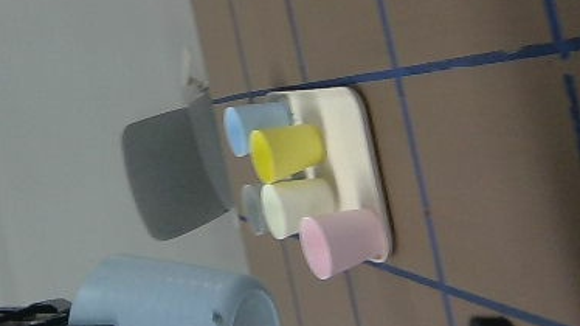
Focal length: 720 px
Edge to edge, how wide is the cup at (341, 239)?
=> 6 centimetres
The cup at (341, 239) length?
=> 10 centimetres
